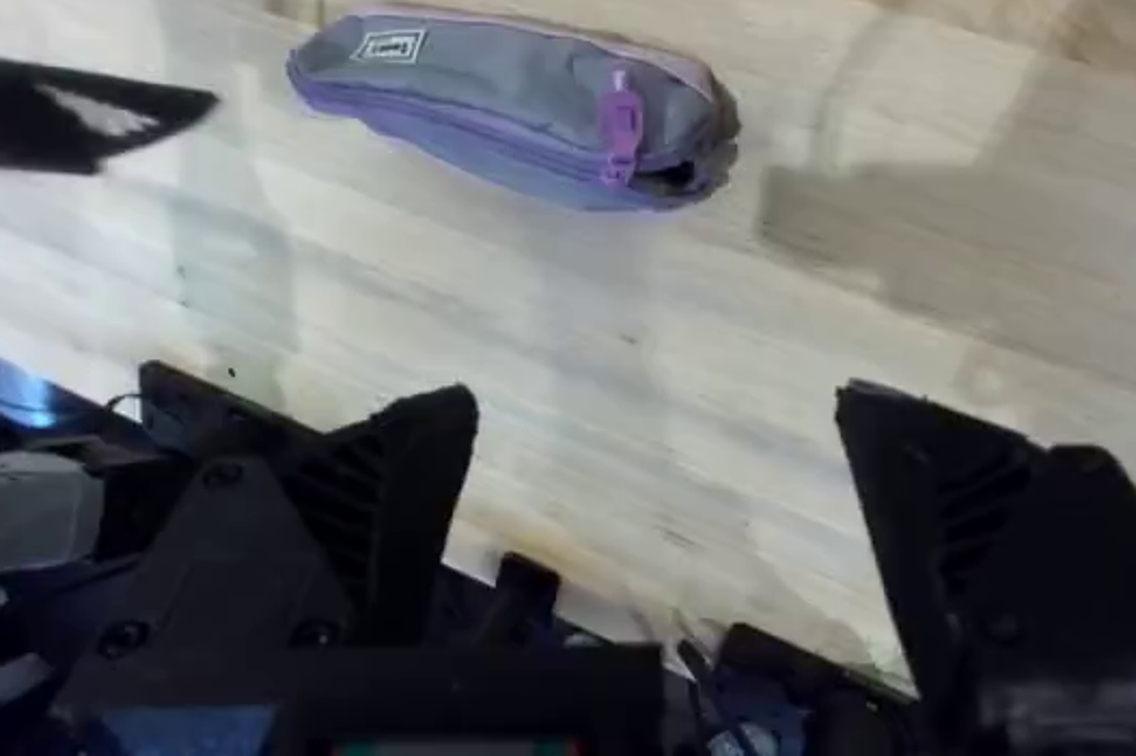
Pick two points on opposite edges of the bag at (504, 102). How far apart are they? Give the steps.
True size ~ 22.8 cm
Edge pixels: (290, 56), (735, 152)
Size in the image = sqrt((735 - 290)**2 + (152 - 56)**2) = 455 px
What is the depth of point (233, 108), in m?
0.51
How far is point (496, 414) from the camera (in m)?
0.53
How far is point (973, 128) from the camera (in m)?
0.37
